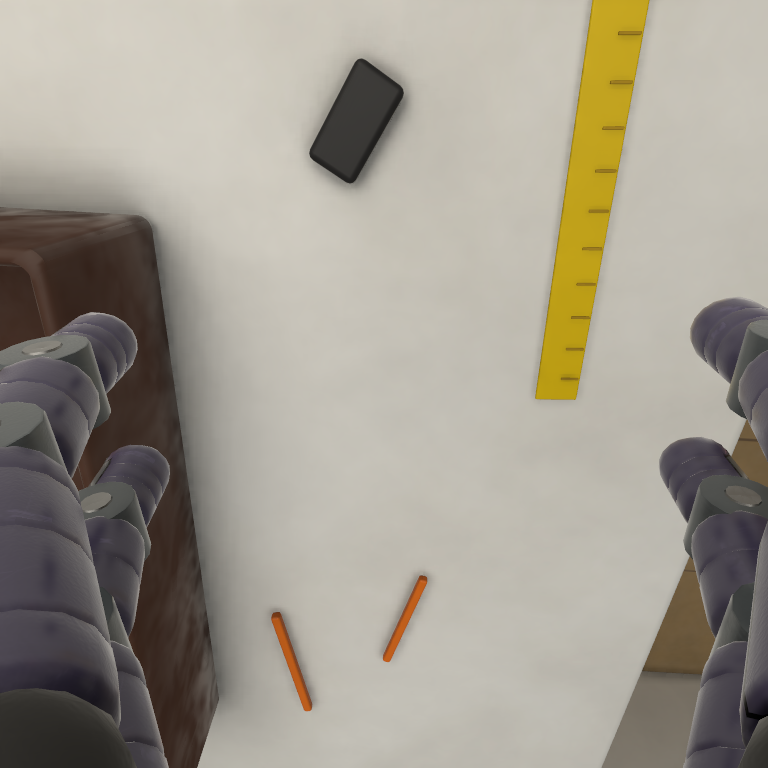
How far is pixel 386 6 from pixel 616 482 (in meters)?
0.411

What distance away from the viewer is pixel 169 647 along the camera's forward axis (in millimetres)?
444

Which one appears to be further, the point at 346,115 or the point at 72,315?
the point at 346,115

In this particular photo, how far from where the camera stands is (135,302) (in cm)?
35.0

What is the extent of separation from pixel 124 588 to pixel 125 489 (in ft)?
0.108

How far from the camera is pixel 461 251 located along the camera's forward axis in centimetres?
37.3

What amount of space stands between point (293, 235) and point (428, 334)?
127 mm

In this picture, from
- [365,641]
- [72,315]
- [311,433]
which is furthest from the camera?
[365,641]

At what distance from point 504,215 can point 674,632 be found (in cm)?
173.6

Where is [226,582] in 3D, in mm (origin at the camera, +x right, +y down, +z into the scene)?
(-164, 206, 526)

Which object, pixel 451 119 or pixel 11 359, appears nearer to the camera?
pixel 11 359

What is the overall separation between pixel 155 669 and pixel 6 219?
14.03 inches

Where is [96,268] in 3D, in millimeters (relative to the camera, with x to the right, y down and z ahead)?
(-171, -69, 301)

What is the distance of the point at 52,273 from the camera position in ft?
0.860

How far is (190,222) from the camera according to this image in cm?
36.9

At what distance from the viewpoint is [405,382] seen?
421mm

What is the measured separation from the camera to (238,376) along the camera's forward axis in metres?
0.423

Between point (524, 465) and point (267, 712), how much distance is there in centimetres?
45.5

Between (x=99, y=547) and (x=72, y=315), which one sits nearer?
(x=99, y=547)

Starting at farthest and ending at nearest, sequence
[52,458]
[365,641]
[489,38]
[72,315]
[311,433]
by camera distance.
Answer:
[365,641], [311,433], [489,38], [72,315], [52,458]

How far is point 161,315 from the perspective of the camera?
391mm

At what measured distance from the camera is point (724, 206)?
0.355 metres

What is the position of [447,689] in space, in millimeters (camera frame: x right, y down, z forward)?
(74, 357, 592)
